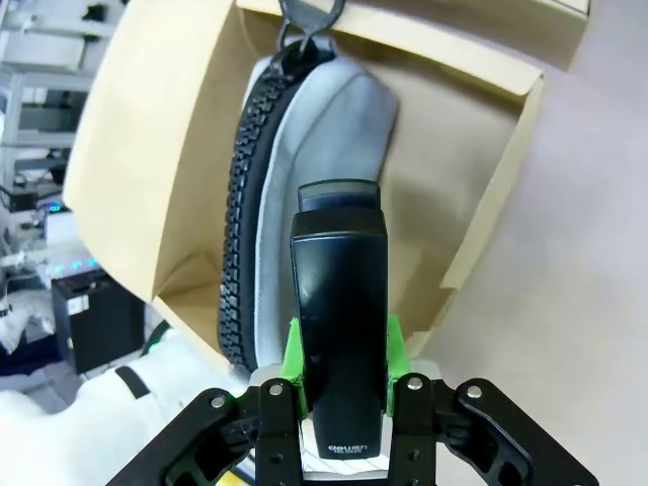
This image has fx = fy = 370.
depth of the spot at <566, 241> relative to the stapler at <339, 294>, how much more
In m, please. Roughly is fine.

around 0.10 metres

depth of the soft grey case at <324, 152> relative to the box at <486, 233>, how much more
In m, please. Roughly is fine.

around 0.04 metres

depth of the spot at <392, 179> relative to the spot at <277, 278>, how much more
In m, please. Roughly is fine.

around 0.05 metres

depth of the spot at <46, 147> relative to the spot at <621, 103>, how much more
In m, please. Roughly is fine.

around 1.28 metres

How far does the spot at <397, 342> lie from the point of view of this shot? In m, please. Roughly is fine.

around 0.13 metres

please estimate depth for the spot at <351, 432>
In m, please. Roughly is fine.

around 0.13 metres

